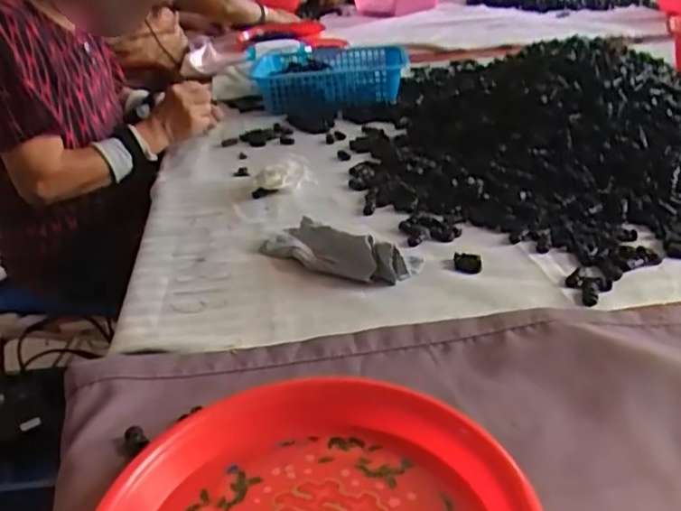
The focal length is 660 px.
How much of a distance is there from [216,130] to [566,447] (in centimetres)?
88.0

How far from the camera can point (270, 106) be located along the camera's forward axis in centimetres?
130.8

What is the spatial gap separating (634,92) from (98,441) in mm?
776

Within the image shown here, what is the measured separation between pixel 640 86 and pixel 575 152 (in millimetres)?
162

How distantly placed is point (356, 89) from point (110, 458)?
0.941 m

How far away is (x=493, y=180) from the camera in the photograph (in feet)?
2.696

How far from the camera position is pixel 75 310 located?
3.580 feet

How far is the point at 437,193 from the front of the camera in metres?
0.830

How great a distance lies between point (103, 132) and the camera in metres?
1.089

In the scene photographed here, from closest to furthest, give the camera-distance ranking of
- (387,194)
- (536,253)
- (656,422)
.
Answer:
(656,422) < (536,253) < (387,194)

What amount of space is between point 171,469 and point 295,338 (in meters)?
0.178

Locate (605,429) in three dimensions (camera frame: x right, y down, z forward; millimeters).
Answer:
(187, 122, 462)

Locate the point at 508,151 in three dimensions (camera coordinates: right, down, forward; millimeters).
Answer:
(221, -137, 861)

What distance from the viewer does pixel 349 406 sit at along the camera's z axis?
478mm

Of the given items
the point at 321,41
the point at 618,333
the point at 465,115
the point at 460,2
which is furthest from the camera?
the point at 460,2

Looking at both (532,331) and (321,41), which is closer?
(532,331)

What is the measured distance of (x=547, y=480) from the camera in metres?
0.428

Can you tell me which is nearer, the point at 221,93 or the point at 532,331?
the point at 532,331

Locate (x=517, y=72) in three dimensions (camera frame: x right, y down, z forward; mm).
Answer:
(288, -296, 1063)

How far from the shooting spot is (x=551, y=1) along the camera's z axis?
2277 mm

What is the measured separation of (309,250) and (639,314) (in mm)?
330

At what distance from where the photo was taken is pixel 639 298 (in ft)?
2.006

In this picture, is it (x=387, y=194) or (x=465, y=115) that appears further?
(x=465, y=115)
